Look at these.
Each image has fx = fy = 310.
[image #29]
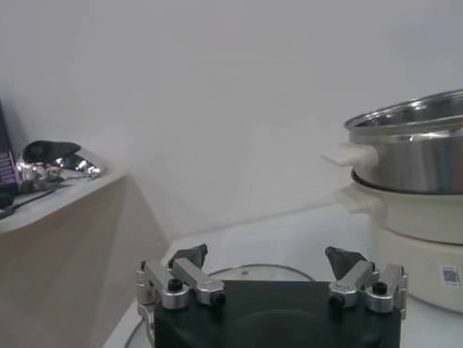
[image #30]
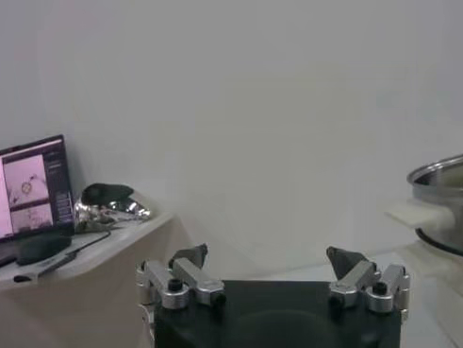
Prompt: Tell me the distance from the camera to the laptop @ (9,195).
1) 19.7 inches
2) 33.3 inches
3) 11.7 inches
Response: 2

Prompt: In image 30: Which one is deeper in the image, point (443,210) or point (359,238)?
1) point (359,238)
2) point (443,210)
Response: 1

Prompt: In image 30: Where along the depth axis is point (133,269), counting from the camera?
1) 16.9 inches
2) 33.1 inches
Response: 2

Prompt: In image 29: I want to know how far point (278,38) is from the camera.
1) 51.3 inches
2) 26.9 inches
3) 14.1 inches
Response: 2

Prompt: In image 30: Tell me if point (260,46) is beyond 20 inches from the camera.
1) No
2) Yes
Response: 2

